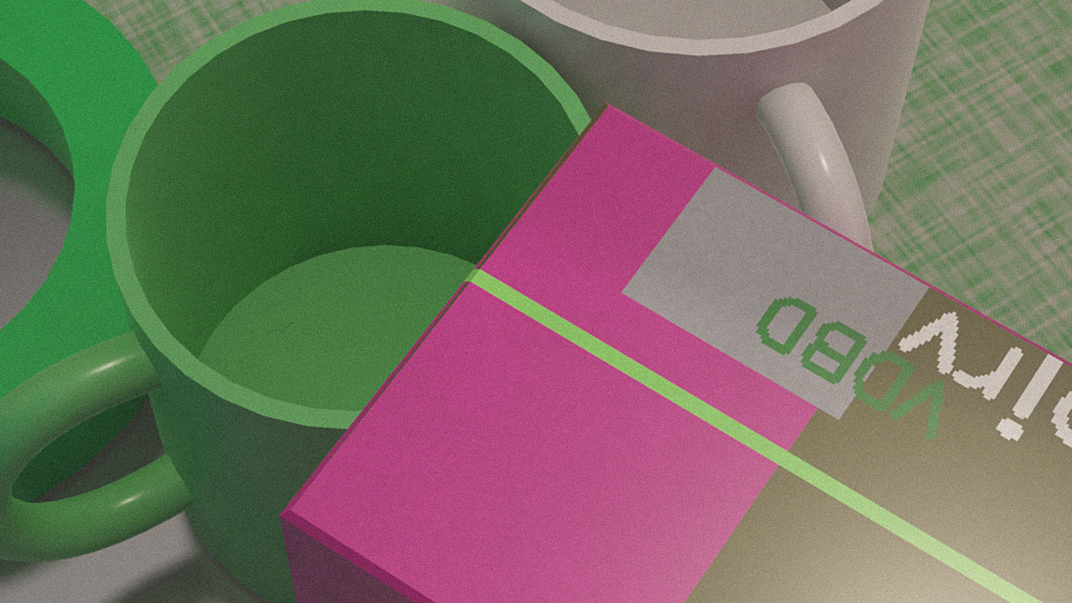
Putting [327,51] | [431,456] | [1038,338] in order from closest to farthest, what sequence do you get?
[431,456], [327,51], [1038,338]

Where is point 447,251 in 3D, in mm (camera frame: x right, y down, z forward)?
(-17, -9, 459)

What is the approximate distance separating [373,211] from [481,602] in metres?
0.23

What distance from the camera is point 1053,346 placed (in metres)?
0.46

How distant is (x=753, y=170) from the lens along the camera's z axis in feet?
1.36

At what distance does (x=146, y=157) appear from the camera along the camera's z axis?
0.39 meters

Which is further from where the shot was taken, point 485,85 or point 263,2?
point 263,2

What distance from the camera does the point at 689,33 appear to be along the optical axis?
48.5 cm

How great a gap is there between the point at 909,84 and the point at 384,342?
0.390 feet

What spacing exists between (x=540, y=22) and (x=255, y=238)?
82 mm

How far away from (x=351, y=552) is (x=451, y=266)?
0.24 meters

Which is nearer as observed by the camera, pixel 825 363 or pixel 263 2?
pixel 825 363

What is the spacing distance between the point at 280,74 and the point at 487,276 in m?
0.17

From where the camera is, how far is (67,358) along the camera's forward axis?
375 millimetres

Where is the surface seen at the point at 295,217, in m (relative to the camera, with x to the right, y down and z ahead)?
(-0.044, -0.015, 0.444)

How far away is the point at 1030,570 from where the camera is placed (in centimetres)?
22.4

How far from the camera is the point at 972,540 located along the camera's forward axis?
0.739 feet

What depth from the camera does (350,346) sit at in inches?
17.71

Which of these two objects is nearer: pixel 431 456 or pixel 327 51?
pixel 431 456

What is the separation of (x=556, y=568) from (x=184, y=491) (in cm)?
20.1

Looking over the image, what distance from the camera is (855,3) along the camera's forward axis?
15.24 inches

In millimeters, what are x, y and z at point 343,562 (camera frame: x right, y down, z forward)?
(-18, 24, 226)

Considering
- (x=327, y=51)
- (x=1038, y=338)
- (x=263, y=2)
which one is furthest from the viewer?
(x=263, y=2)
